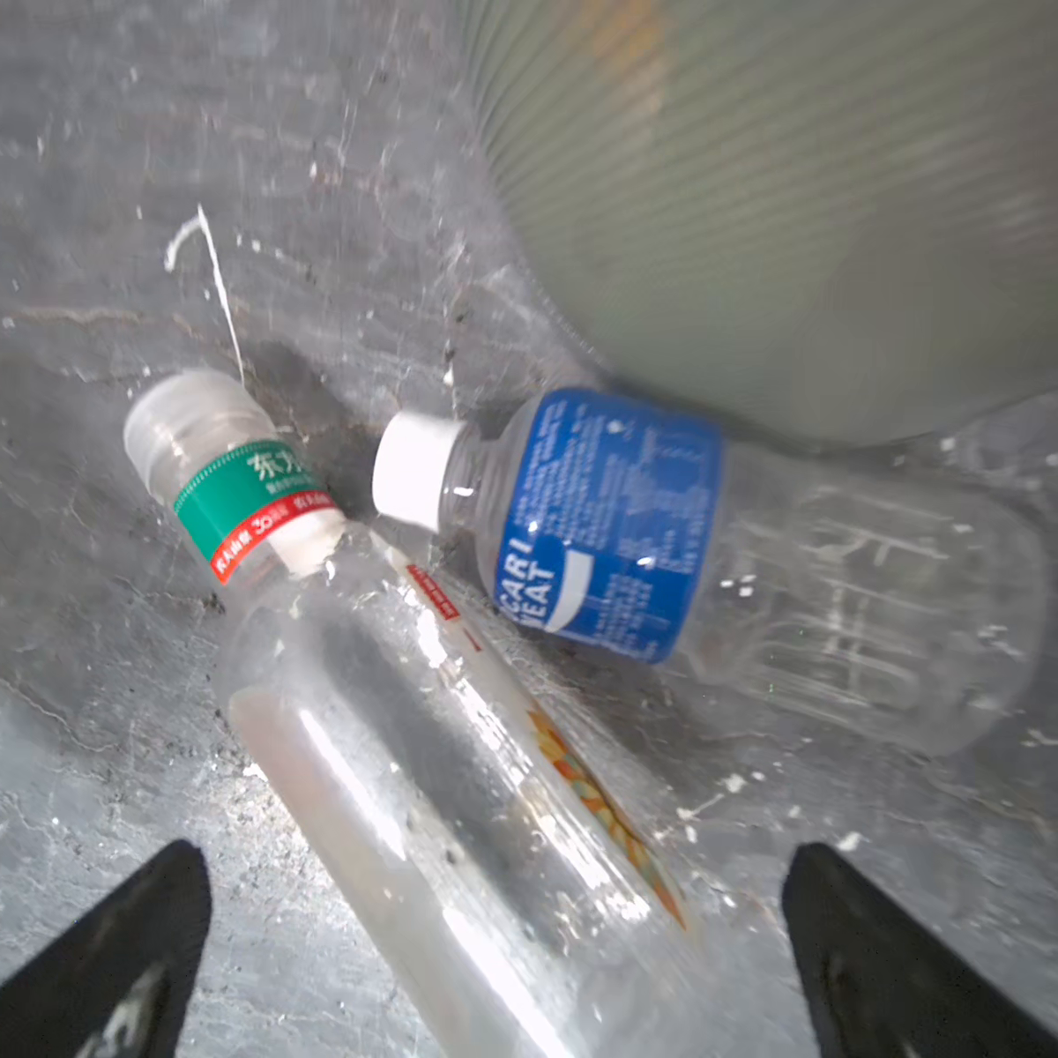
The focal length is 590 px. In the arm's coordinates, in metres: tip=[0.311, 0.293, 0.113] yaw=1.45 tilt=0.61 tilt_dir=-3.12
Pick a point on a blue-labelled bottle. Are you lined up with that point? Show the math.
Blue-labelled bottle: at (608, 523)
Where the gripper would land if it went straight down: (514, 790)
Error right in the image ≈ 0.022 m
Error up in the image ≈ 0.057 m
Image right, in the arm's axes = (cos(yaw), sin(yaw)) = (cos(1.45), sin(1.45)) = (0.121, 0.993)
Image up, in the arm's axes = (-sin(yaw), cos(yaw)) = (-0.993, 0.121)
Move = error right × image right + error up × image up = 0.022 × (0.121, 0.993) + 0.057 × (-0.993, 0.121) = (-0.054, 0.029) m
Goal = tip + move = (0.311, 0.293) + (-0.054, 0.029) = (0.257, 0.322) m
Distance to move = √((-0.054)² + 0.029²) = 0.061 m
Lined up (within 0.02 m)? 0.061 ≥ 0.02, so no
